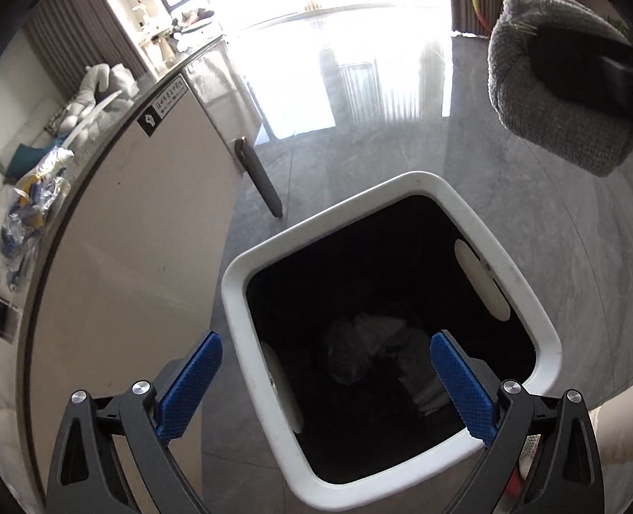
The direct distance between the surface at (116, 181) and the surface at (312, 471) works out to 0.28m.
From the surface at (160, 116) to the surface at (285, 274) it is 0.23m.
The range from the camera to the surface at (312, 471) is 0.12m.
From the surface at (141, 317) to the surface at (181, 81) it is 0.29m.
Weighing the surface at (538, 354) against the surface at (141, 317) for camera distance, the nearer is the surface at (538, 354).
